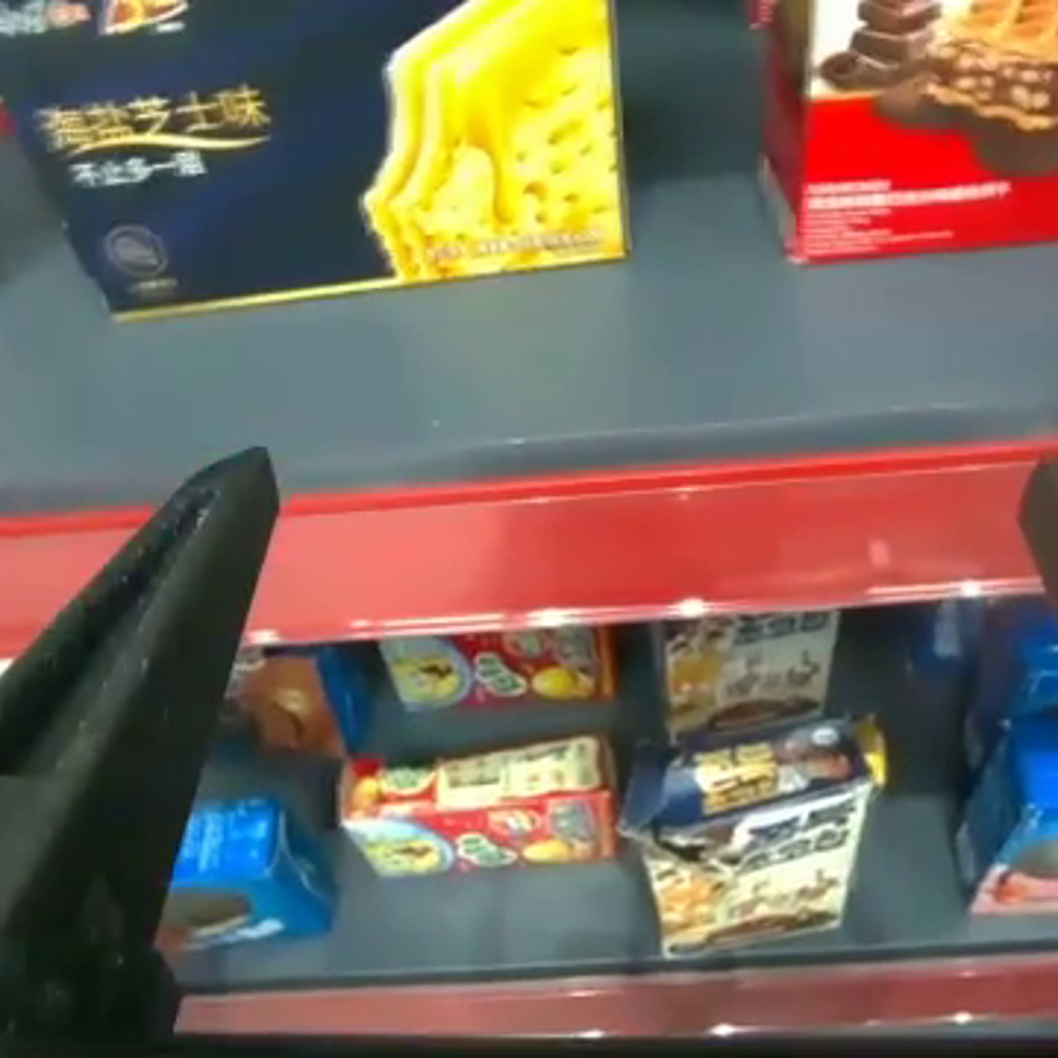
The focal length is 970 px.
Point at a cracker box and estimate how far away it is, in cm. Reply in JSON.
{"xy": [295, 148], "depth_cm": 26.0}
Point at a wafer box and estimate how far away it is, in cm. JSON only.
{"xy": [962, 113], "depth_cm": 25.3}
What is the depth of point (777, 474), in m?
0.239
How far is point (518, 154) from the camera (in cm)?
26.7
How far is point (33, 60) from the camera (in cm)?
24.0
